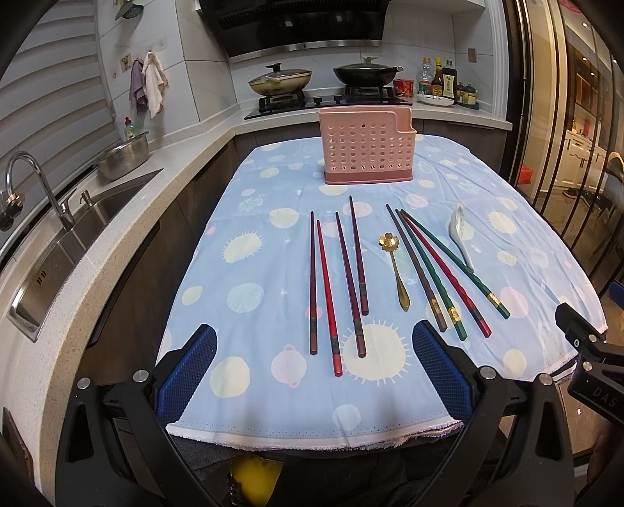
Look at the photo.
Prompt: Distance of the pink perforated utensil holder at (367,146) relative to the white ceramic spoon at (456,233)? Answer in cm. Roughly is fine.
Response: Roughly 23 centimetres.

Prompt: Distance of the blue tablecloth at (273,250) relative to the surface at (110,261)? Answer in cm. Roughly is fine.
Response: Roughly 28 centimetres.

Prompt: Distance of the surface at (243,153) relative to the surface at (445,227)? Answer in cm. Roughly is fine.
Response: Roughly 88 centimetres.

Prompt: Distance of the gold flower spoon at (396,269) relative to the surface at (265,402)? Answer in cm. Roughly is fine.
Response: Roughly 21 centimetres.

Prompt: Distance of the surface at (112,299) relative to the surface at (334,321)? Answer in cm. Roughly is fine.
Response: Roughly 35 centimetres.

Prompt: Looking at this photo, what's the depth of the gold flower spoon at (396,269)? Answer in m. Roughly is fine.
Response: Roughly 0.29 metres.

